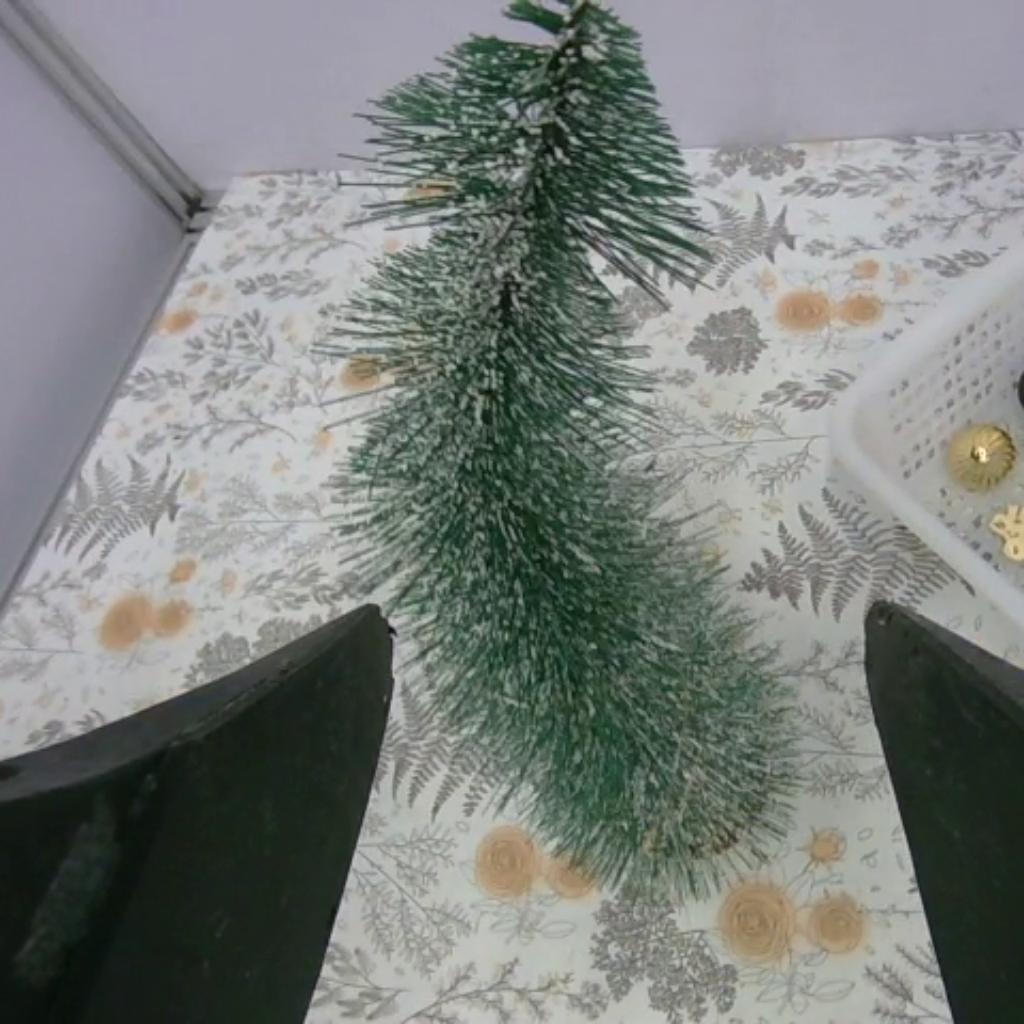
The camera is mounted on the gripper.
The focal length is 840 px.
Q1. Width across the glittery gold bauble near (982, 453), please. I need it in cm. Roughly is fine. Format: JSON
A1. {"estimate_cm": 4}

